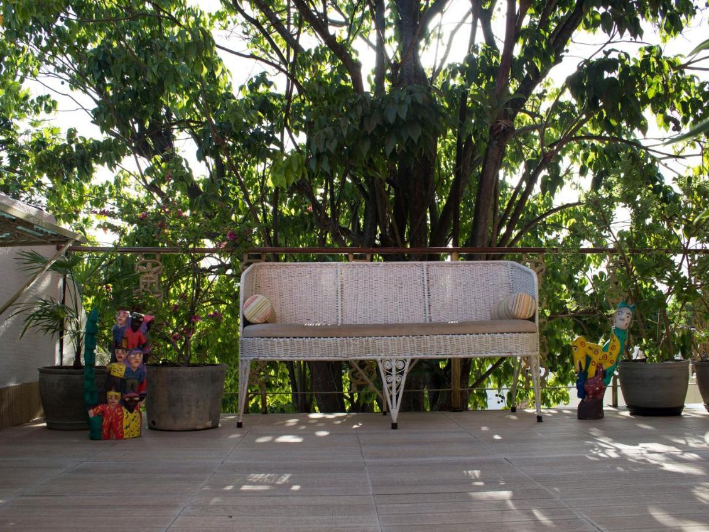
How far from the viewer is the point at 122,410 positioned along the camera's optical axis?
3330 mm

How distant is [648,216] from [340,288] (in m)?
1.89

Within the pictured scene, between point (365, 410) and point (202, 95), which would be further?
point (365, 410)

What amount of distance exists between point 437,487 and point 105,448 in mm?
1565

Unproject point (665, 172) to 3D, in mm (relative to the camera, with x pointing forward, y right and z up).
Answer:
(6331, 2844, 856)

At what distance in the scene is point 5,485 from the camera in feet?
7.75

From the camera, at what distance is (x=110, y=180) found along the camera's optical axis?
825 centimetres

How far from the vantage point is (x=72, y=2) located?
5.16 metres

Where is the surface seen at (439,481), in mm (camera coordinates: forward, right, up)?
(2406, 293, -745)

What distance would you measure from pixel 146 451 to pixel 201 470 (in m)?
0.52

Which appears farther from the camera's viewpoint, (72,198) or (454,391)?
(72,198)

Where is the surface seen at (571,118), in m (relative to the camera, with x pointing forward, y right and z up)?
(5.22, 1.64, 1.11)

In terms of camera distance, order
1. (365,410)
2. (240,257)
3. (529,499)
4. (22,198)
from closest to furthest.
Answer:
(529,499), (240,257), (365,410), (22,198)

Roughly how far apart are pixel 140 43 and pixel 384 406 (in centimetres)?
328

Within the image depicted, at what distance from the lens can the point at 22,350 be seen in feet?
12.8

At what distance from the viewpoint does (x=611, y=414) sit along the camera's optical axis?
4113 mm

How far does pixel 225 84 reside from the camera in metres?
7.21

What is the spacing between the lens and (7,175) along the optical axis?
833cm

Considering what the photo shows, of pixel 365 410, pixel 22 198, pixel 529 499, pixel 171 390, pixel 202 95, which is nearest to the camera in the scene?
pixel 529 499

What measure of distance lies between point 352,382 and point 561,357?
112 inches

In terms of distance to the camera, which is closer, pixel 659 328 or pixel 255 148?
pixel 659 328

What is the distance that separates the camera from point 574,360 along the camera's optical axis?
3942 millimetres

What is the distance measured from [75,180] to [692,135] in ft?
24.1
